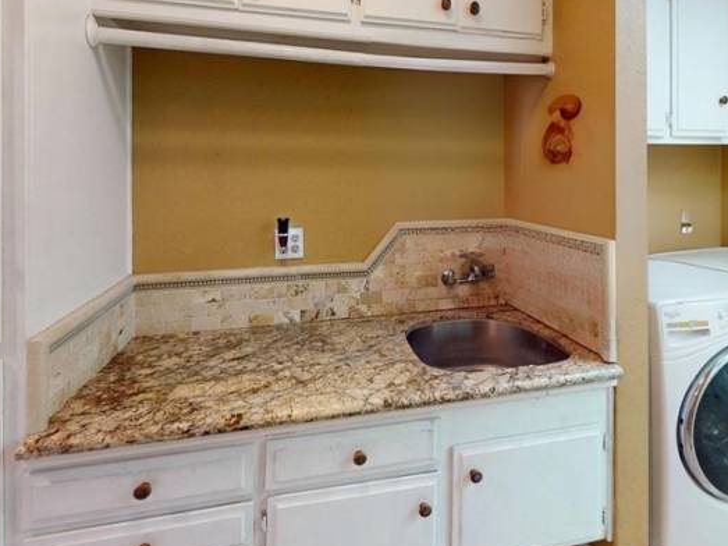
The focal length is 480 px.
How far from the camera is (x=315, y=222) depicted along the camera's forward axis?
2009 millimetres

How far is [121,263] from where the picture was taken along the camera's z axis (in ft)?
5.77

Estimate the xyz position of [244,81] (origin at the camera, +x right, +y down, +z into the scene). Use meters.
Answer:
(-0.46, -0.75, 1.90)

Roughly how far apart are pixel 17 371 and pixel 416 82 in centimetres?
173

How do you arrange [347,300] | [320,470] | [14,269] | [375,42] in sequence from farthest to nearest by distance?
[347,300], [375,42], [320,470], [14,269]

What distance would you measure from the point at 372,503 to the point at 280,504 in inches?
10.1

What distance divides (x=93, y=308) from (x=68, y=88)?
598 mm

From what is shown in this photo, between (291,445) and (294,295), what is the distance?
79 cm

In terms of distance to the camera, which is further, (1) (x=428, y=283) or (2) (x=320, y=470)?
(1) (x=428, y=283)

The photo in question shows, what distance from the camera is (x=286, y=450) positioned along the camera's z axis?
130 centimetres

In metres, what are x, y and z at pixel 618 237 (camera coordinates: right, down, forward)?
(0.80, -0.11, 1.47)

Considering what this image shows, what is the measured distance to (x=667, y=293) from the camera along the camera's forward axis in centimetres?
169

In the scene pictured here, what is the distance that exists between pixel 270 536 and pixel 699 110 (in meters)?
2.56

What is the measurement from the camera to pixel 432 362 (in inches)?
78.6

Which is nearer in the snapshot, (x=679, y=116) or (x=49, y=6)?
(x=49, y=6)

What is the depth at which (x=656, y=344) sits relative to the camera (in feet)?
5.17

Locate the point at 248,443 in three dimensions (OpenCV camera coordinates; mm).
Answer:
(-297, 442, 1273)

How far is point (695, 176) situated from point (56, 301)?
3.05 meters

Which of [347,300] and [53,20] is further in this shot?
[347,300]

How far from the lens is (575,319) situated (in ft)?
5.51

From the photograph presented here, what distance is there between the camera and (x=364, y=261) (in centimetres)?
207

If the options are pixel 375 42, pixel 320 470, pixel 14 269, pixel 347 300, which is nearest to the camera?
pixel 14 269

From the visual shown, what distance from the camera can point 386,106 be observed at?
204 cm
